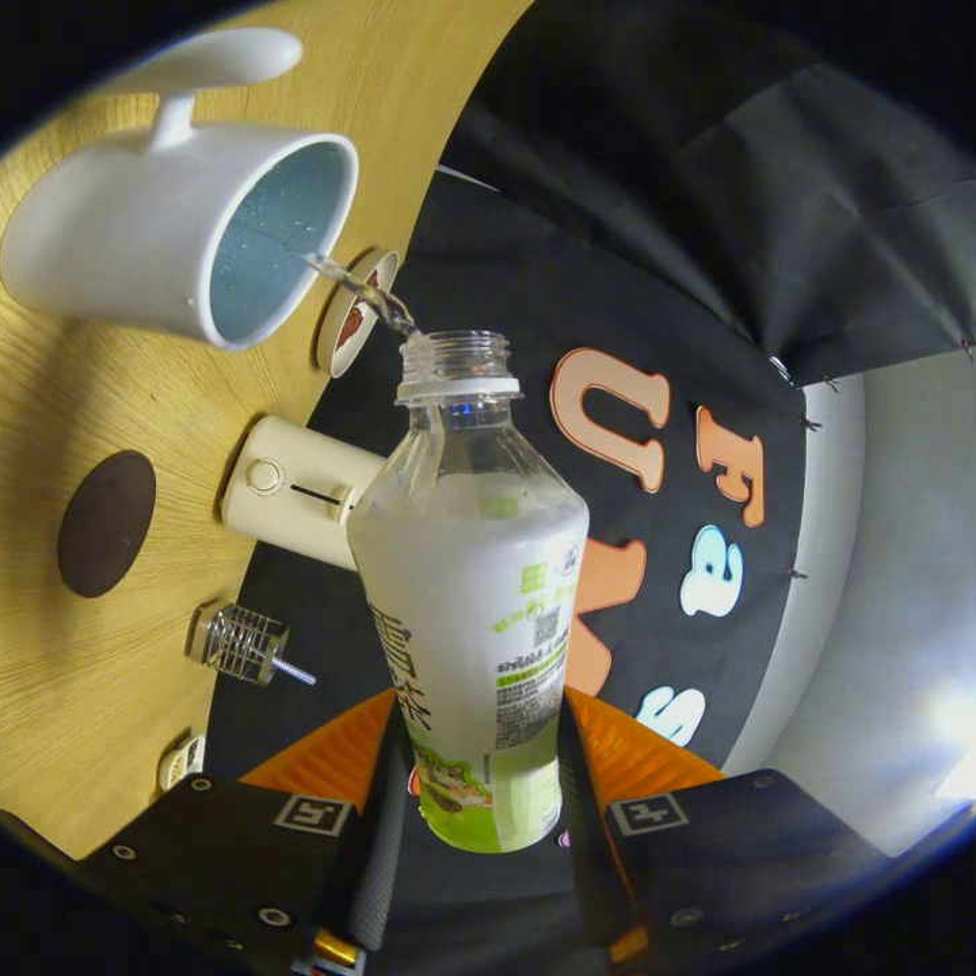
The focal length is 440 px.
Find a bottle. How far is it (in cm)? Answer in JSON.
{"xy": [471, 517], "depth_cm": 8.3}
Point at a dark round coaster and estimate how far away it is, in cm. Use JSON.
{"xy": [110, 510], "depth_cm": 17.6}
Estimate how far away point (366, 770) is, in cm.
8.9
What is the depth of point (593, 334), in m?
0.730
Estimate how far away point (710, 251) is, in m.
0.715
